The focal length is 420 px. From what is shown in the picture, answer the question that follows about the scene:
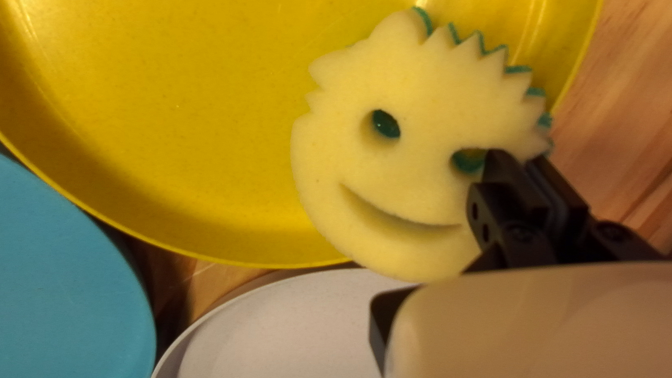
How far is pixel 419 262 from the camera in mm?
168

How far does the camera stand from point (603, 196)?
0.24 meters

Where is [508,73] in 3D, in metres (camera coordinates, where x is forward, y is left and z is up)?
(0.143, -0.059, 0.039)

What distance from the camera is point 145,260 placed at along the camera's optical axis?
0.23 m

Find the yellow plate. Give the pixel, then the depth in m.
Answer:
(164, 118), 0.193 m

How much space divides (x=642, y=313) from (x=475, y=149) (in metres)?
0.10

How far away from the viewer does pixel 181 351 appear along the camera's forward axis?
25.9 centimetres

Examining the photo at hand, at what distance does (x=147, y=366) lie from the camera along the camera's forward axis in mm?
245

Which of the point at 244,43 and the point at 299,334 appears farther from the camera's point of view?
the point at 299,334

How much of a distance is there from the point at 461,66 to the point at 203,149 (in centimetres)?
12.4

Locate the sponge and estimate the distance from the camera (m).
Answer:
(418, 118), 0.150 m

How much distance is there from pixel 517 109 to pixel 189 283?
197mm

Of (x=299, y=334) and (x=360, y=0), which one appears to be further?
(x=299, y=334)

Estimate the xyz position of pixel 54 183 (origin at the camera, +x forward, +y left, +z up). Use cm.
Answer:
(17.9, 11.9, 0.3)

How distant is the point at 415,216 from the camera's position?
0.16 meters

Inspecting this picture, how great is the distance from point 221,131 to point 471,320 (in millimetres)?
157

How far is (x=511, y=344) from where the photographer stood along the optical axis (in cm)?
6.6

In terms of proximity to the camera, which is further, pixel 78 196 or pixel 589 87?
pixel 589 87

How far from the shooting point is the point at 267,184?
21.5 centimetres
